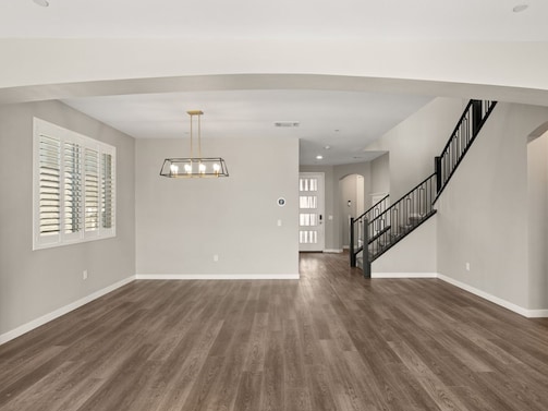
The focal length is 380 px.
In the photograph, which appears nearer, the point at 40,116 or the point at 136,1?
the point at 136,1

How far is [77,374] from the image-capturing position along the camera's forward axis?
334 centimetres

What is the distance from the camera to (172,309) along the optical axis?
5494 millimetres

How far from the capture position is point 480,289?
612cm

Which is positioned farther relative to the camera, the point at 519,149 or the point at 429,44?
the point at 519,149

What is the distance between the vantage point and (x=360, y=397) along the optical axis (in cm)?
288

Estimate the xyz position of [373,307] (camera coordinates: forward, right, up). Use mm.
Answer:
(5472, 1420, -1464)

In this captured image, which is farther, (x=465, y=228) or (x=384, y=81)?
(x=465, y=228)

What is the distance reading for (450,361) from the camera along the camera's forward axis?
11.6ft

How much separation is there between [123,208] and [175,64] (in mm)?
4717

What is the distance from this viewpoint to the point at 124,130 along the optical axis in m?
7.01

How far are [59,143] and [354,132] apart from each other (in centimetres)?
497

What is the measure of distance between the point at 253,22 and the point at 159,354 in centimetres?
312

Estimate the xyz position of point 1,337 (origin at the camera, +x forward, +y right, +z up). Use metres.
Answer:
(4.14, -2.92, -1.41)

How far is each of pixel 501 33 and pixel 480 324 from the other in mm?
3325

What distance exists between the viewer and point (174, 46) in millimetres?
3245

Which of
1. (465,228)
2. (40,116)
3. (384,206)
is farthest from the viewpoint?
(384,206)

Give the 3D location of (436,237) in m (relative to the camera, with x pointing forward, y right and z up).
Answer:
(7.84, 3.33, -0.65)

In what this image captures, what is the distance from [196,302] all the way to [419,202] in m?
5.69

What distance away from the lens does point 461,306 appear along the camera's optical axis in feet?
18.0

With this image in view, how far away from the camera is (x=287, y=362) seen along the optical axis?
3.55m

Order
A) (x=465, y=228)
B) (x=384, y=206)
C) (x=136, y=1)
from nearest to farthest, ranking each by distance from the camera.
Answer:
(x=136, y=1) → (x=465, y=228) → (x=384, y=206)

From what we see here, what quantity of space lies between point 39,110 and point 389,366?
4.94 meters
